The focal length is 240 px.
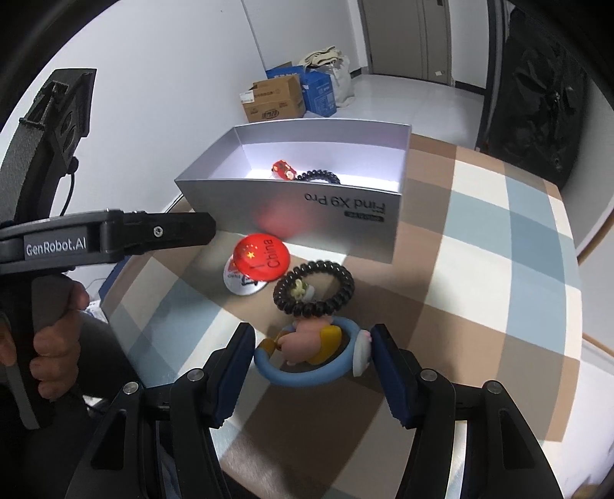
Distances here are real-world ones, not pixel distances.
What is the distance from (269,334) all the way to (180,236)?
0.082 meters

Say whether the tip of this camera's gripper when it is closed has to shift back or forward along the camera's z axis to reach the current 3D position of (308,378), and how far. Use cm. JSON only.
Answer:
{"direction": "back", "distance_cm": 3.6}

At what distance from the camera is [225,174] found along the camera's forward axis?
224 millimetres

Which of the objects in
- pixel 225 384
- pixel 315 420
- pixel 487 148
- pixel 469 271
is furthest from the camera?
pixel 487 148

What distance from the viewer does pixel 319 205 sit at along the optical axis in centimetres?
13.7

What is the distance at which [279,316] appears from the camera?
0.503 feet

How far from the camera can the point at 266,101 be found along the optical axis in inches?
34.87

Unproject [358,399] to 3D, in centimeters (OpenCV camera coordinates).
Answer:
(2.5, 7.4, 11.5)

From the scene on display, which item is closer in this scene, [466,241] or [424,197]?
[466,241]

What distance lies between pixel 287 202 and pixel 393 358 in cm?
10.9

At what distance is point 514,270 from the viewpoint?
0.132 metres

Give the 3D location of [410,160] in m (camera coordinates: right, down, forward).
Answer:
(0.105, -0.115, 0.223)

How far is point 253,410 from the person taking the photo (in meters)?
0.121

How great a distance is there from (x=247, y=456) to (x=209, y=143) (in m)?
1.174

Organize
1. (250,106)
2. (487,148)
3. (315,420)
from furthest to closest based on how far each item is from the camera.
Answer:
(250,106)
(487,148)
(315,420)

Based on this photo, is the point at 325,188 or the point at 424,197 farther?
the point at 424,197

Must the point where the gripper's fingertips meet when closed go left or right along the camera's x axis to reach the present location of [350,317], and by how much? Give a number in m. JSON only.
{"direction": "right", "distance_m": 0.022}

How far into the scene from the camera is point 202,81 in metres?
0.728

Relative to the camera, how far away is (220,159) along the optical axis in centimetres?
21.1

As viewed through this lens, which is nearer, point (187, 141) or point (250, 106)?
point (187, 141)

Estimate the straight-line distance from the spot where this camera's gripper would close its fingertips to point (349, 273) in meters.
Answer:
0.047

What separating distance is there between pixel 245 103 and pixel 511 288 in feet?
3.943

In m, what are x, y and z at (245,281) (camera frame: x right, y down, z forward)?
(-0.050, 0.011, 0.167)

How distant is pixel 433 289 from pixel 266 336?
113 millimetres

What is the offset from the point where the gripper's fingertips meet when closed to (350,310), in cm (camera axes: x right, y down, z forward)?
(2.3, -0.9, 1.8)

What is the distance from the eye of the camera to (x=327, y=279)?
0.163m

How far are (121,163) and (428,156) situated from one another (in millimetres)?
997
